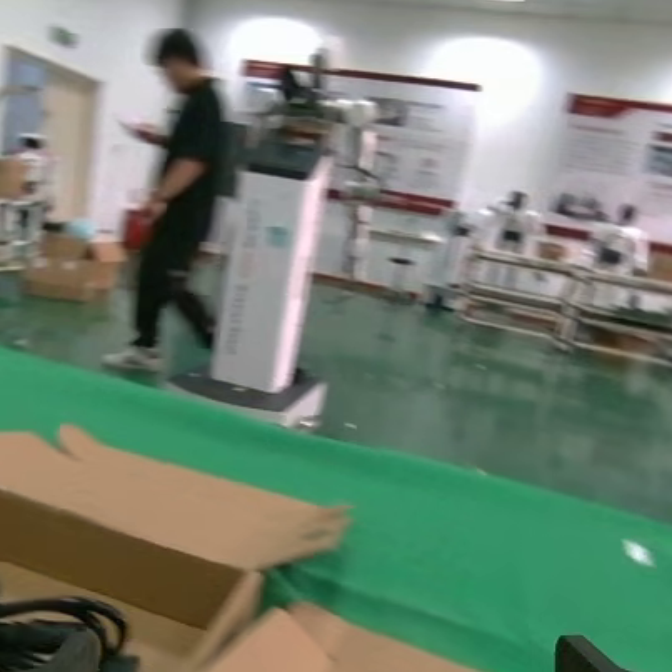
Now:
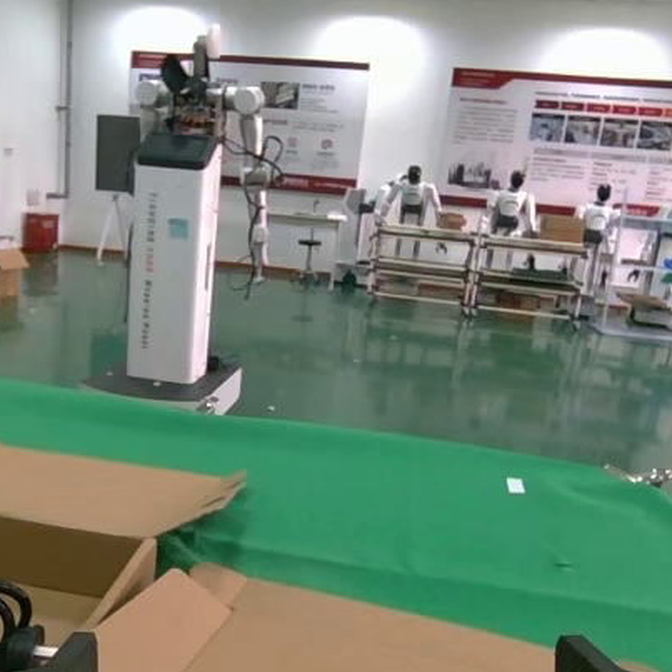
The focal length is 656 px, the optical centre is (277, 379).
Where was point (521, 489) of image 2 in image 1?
[647, 560]
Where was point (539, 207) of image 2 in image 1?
[649, 244]
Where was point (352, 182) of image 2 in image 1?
[450, 203]
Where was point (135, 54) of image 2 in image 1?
[248, 63]
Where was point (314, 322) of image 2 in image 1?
[398, 342]
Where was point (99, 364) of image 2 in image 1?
[183, 363]
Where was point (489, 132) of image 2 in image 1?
[602, 163]
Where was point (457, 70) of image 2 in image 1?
[574, 97]
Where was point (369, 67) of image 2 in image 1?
[481, 88]
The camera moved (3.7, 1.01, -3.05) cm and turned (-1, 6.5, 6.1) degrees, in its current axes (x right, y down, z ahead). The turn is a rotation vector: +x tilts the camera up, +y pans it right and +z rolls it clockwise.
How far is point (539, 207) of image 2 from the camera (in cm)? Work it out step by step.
Same point in image 1: (649, 244)
Lens distortion: small
Corrected for the turn = (649, 244) rotated by (1, -6.5, -6.1) degrees = (542, 207)
Shift in x = 542 - 539 = 3 px, too small to triangulate
Estimated depth ~ 622.9 cm
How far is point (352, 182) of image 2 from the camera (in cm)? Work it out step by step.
Same point in image 1: (450, 203)
Lens distortion: small
Corrected for the turn = (450, 203) rotated by (1, -6.5, -6.1) degrees = (353, 181)
Shift in x = 353 - 352 = 1 px, too small to triangulate
Estimated depth ~ 645.2 cm
